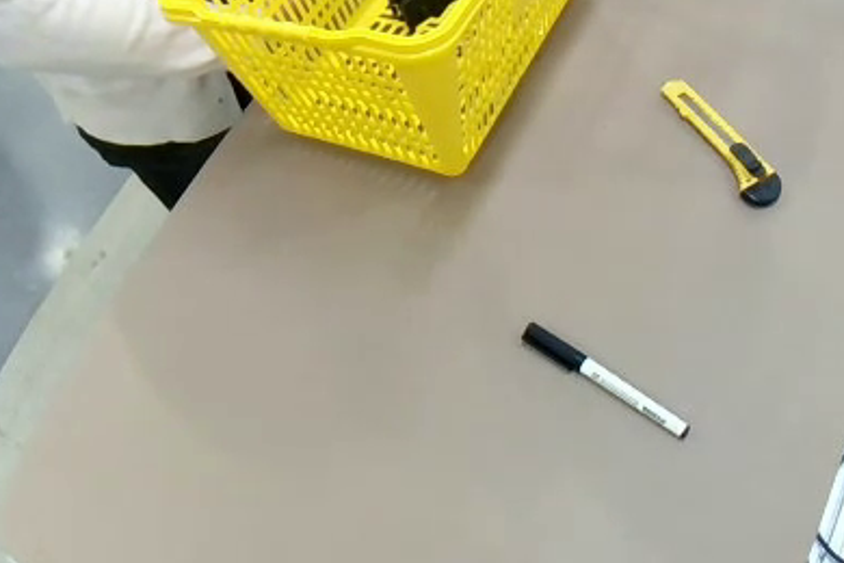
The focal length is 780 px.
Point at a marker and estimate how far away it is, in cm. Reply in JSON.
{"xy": [548, 345], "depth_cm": 55.5}
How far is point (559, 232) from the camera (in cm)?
60.1
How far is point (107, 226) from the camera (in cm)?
186.3
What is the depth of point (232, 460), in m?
0.57
